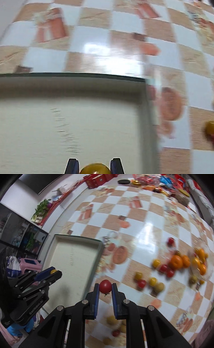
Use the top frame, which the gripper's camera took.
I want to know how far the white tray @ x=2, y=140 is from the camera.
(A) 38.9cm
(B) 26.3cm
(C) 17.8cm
C
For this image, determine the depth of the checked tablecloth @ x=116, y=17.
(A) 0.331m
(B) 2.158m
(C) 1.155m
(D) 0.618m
A
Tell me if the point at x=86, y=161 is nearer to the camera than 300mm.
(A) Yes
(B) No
A
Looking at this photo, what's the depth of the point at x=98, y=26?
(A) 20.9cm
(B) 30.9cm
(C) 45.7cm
B
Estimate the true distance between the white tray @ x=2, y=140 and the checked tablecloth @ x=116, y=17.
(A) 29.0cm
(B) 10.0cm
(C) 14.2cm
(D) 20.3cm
A
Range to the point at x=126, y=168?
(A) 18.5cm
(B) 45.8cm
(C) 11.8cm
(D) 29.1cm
A
